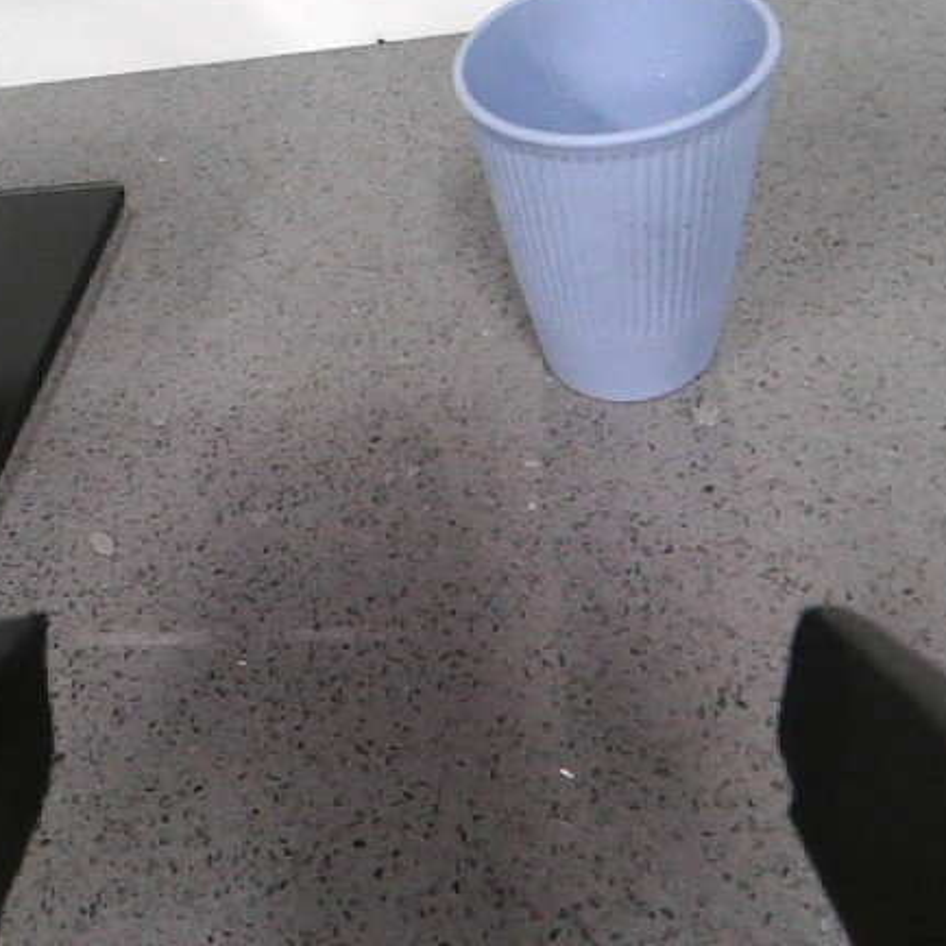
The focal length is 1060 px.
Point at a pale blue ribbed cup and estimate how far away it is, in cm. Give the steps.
Location: (611, 90)
Opposite edges: (479, 150), (746, 205)
Apparent size = √((746 − 479)² + (205 − 150)²) = 273 px
Actual size ≈ 7.1 cm
Depth = focal length × actual size / apparent size = 1060 × 7.1 / 273 = 27.6 cm
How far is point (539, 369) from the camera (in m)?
0.351
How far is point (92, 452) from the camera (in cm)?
36.5
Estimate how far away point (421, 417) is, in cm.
34.6
